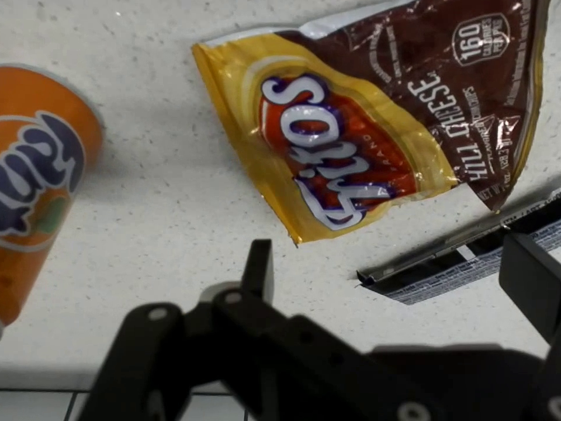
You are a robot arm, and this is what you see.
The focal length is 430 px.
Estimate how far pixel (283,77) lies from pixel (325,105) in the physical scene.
roughly 20 mm
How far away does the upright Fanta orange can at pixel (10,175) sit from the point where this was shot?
roughly 157 mm
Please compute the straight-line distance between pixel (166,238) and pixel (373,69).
roughly 178 mm
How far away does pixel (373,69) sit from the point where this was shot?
roughly 161 mm
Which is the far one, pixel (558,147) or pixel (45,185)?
pixel (558,147)
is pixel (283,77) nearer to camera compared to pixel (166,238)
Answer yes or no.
yes
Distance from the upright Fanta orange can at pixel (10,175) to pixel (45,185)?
roughly 12 mm
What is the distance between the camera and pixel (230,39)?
roughly 166 mm
